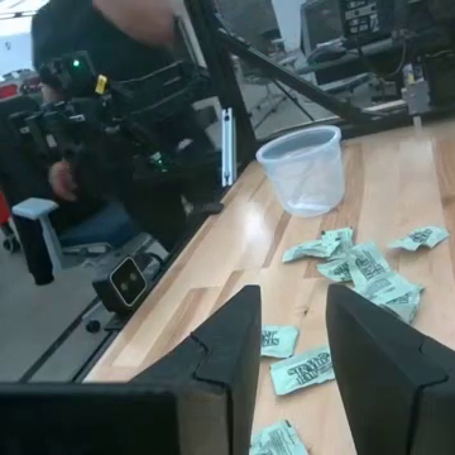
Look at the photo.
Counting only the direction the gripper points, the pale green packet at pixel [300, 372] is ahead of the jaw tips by 14 cm.
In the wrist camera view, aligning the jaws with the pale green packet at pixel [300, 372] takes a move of 2 cm to the right and 14 cm down.
